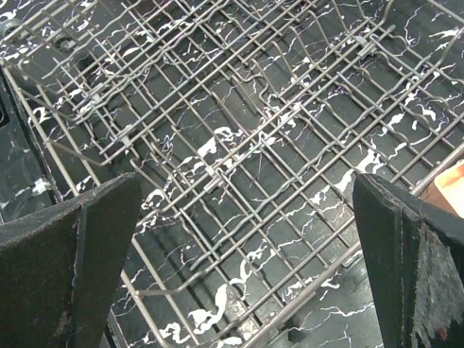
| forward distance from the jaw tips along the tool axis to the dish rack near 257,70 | 276 mm |
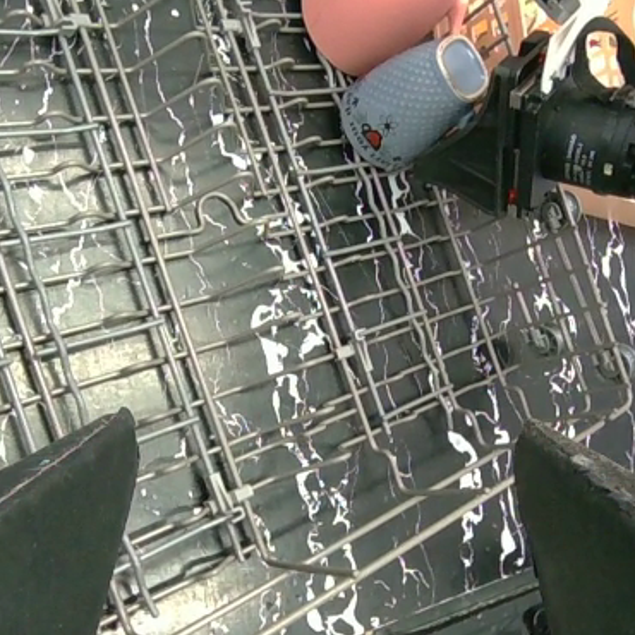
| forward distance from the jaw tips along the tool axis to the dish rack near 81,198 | 223 mm |
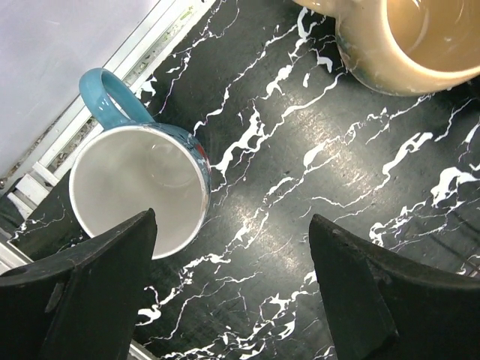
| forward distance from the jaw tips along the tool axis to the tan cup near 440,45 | 117 mm |
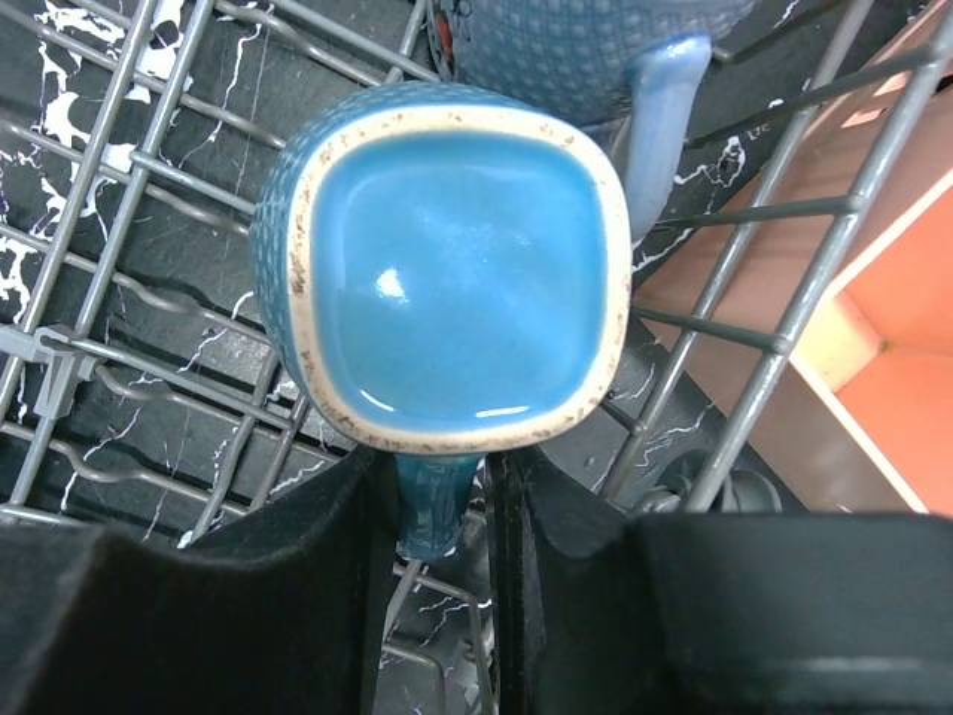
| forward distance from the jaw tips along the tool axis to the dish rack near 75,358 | 34 mm |
